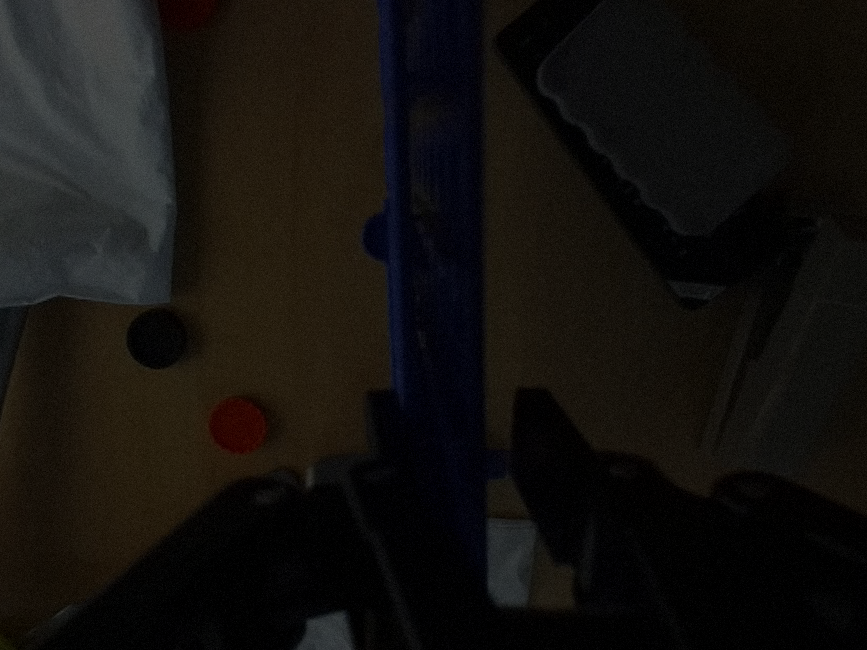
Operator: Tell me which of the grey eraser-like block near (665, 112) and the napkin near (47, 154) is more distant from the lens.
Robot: The napkin.
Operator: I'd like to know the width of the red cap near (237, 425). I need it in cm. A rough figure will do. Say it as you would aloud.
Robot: Three centimetres.
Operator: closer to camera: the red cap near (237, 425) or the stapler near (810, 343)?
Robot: The stapler.
